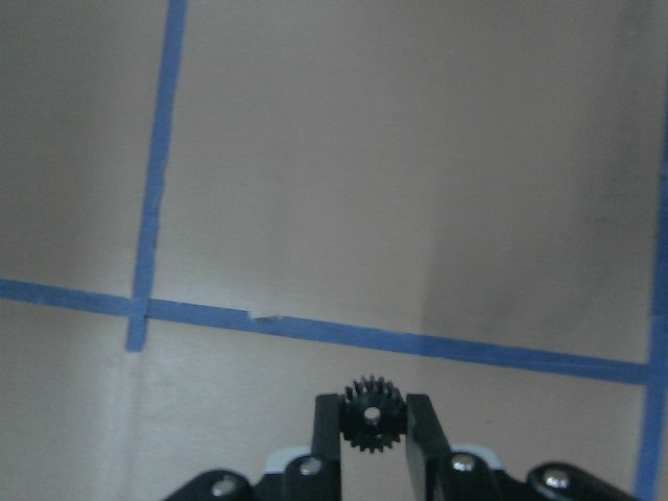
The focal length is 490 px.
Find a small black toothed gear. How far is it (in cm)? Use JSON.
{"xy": [372, 404], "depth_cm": 15.1}
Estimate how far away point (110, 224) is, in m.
0.24
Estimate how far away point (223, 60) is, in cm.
24.0
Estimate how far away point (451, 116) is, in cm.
23.2
